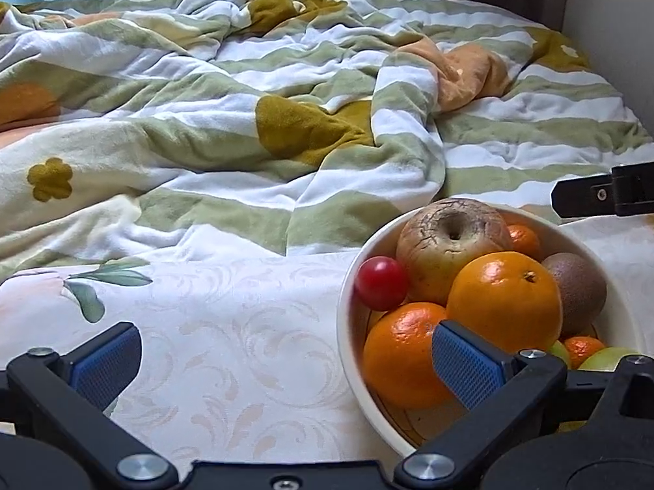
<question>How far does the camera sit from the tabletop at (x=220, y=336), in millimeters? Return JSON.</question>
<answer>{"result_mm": 284}</answer>
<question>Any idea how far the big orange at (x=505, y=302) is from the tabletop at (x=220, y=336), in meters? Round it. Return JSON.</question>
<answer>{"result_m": 0.17}</answer>
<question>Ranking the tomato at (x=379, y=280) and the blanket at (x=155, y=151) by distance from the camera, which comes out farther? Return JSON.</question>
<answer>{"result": "blanket"}</answer>
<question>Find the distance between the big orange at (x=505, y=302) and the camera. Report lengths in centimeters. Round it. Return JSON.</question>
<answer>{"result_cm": 19}</answer>
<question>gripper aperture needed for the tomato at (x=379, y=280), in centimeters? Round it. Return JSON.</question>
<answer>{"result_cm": 3}</answer>
